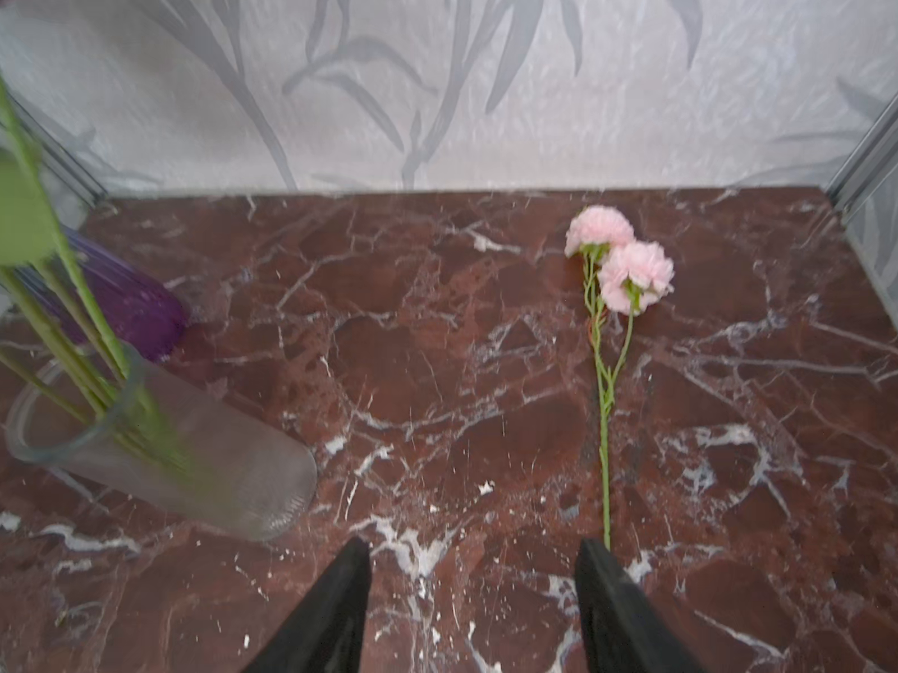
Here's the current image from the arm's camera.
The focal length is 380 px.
sideways offset of the frosted grey vase at (224, 460) from fingertips	17 centimetres to the left.
lateral correction for the green stem at (604, 442)	13 centimetres to the right.
TCP approach distance the green stem at (604, 442)	21 centimetres.
fingertips to the frosted grey vase at (224, 460) along approach axis	14 centimetres.
